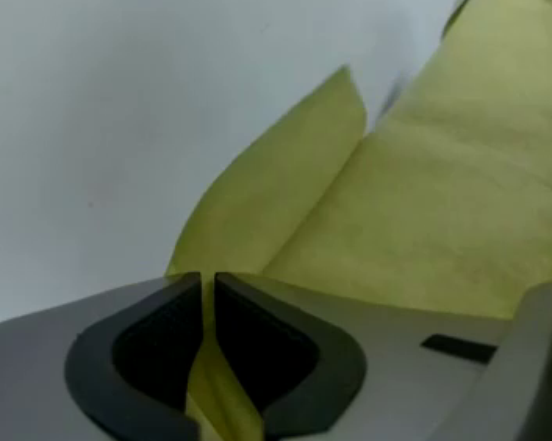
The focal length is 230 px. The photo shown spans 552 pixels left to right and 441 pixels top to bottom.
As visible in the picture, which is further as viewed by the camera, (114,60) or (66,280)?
(66,280)

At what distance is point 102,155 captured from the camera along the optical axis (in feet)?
0.677

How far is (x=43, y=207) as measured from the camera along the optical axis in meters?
0.187

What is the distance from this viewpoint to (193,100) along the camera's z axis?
0.802 ft

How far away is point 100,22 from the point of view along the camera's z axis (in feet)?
0.427

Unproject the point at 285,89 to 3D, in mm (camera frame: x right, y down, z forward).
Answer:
(22, -195, 327)

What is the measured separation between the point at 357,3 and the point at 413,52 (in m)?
0.332

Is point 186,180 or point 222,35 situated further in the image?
point 186,180

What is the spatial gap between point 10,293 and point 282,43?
1.753ft

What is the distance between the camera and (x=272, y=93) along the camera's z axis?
314 millimetres

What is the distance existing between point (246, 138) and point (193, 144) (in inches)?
3.27

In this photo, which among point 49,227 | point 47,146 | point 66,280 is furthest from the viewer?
point 66,280

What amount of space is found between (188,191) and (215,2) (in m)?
0.249

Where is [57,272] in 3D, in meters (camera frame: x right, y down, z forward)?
(-0.282, 0.090, 0.237)

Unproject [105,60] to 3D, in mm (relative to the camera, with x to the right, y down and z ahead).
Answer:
(-163, -154, 155)

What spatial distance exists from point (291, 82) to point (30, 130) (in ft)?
1.165

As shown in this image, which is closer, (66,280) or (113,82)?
(113,82)

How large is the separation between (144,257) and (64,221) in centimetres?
12.6

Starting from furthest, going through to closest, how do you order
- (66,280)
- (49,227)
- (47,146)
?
(66,280) → (49,227) → (47,146)

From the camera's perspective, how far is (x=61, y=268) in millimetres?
239

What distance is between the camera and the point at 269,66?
28.9 centimetres

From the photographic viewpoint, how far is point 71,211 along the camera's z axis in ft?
0.700

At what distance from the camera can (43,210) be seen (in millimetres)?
189
